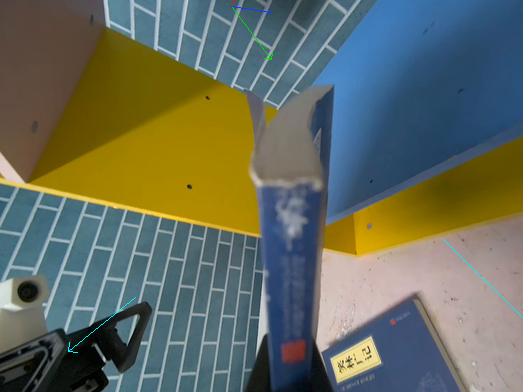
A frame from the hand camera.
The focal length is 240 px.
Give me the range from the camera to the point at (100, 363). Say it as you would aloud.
twenty-eight centimetres
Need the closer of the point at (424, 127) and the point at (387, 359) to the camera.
the point at (424, 127)
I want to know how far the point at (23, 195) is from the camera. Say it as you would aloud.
fifty-eight centimetres
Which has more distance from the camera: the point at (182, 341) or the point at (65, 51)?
the point at (182, 341)
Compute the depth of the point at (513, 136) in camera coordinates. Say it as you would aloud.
twelve centimetres
